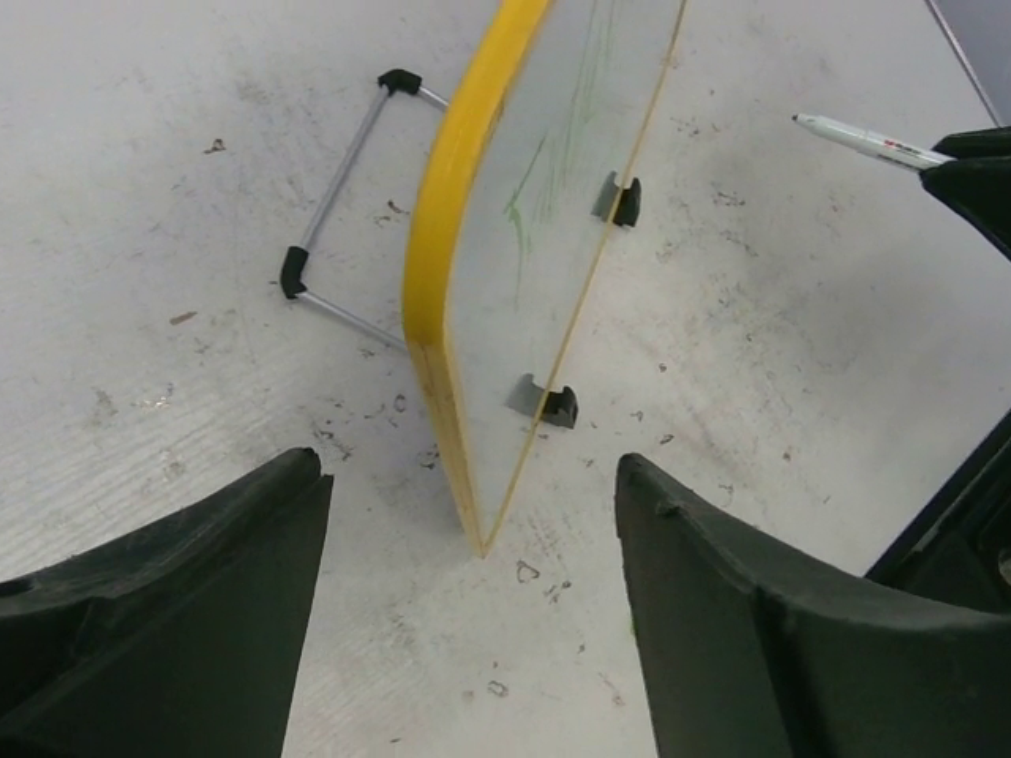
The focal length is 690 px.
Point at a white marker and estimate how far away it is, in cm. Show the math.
Pixel: (875, 146)
Endpoints: (794, 119), (935, 165)
Size in the image = √((935 − 794)² + (165 − 119)²) = 148 px
Real size ≈ 6.1 cm
Distance = focal length × real size ÷ size in the image = 690 × 6.1 ÷ 148 = 28.4 cm
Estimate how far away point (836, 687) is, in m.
0.05
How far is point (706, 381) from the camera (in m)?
0.44
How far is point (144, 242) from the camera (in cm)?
32.3
